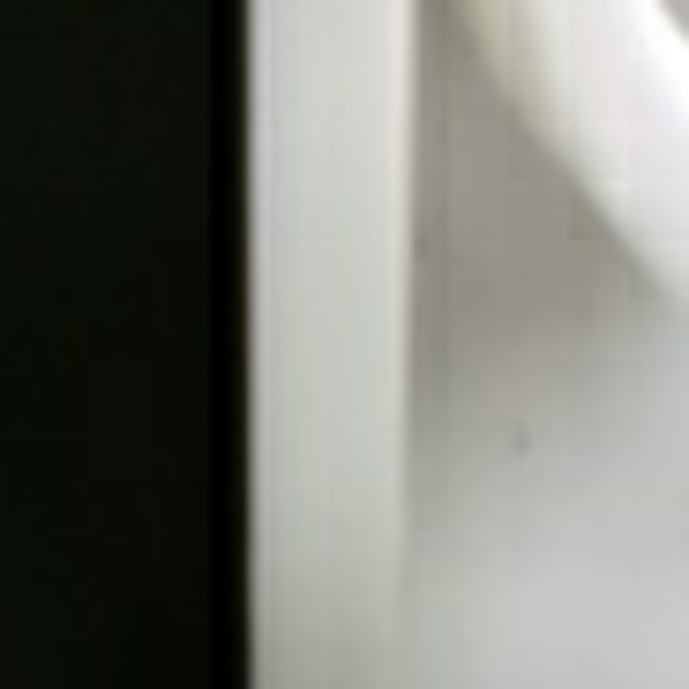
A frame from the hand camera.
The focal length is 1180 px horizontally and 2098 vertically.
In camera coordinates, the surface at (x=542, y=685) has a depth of 3.9 inches.
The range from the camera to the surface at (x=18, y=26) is 3.5 inches.
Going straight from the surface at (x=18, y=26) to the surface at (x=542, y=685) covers 2.0 inches.
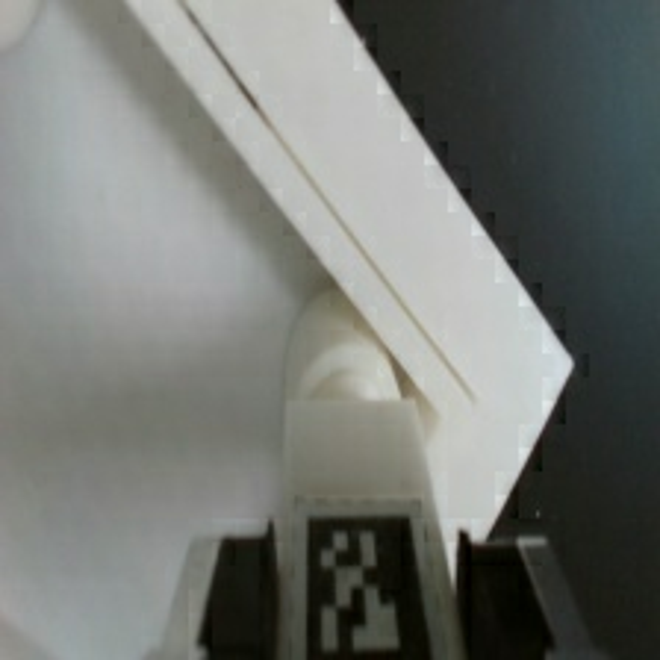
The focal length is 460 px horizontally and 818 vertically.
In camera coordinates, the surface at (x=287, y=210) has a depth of 4.3 inches.
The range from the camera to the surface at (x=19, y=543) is 5.9 inches.
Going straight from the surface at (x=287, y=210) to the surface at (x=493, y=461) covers 2.8 inches.
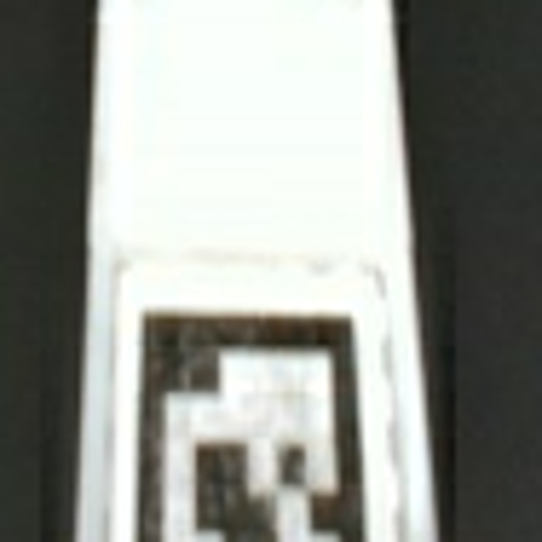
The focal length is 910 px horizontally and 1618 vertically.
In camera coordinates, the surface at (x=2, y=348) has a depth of 4.5 inches.
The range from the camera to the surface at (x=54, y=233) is 4.8 inches.
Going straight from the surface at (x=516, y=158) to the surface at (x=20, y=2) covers 2.9 inches.
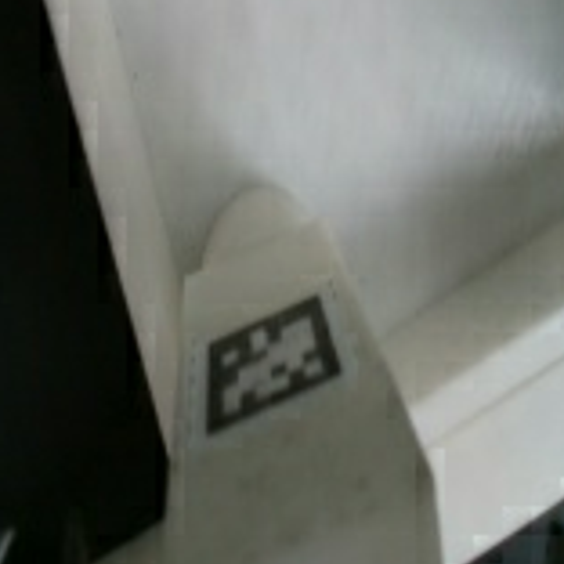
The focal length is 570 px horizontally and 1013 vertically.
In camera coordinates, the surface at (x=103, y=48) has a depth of 4.8 inches.
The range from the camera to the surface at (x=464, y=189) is 5.9 inches.
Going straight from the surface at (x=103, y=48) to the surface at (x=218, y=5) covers 1.1 inches.
